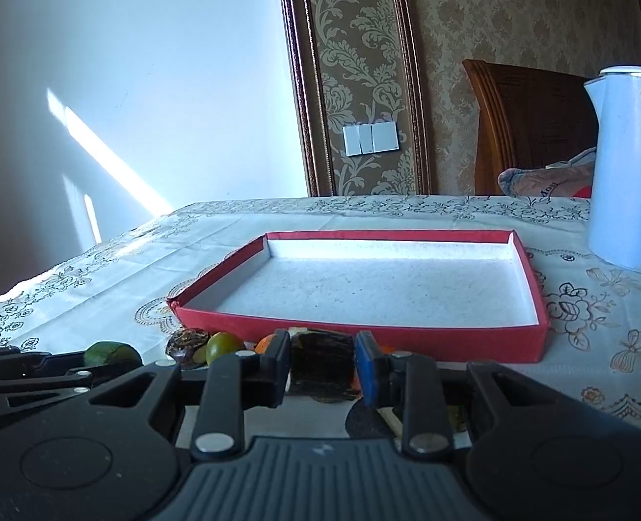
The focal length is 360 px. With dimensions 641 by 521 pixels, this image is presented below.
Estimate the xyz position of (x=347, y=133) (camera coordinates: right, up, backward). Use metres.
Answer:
(0.080, 0.372, -1.032)

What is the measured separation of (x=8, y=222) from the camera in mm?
880

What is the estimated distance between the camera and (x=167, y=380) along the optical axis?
0.078m

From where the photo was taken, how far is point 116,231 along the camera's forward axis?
1.012m

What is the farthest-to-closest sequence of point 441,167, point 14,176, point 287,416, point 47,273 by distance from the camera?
point 441,167
point 14,176
point 47,273
point 287,416

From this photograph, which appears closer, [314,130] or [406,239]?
[406,239]

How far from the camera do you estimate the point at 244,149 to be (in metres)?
1.028

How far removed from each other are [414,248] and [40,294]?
22.90 inches

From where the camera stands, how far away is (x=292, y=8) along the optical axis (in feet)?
2.825

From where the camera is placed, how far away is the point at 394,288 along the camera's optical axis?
36.3cm

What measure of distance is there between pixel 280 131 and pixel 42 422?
1.056m

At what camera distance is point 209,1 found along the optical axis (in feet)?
2.787

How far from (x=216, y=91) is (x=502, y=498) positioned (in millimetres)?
1103

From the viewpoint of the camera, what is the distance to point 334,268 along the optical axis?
43.1 cm

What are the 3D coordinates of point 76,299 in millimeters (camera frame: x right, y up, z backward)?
(-353, -60, -443)

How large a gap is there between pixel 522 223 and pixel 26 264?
137.4 cm

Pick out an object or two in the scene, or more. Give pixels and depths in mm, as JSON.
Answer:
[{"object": "red box", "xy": [431, 343], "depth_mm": 244}, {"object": "dark fruit", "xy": [320, 364], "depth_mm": 130}]
